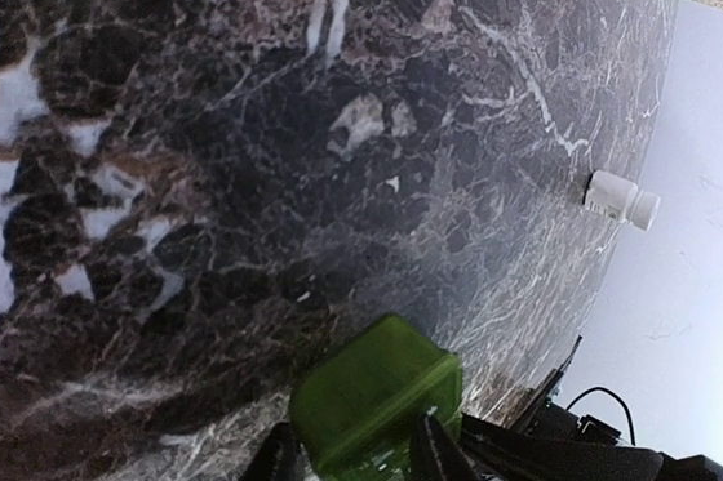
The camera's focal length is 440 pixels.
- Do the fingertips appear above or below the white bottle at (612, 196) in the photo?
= below
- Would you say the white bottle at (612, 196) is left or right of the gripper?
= right
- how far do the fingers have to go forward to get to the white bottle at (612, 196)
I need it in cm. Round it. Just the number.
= 18
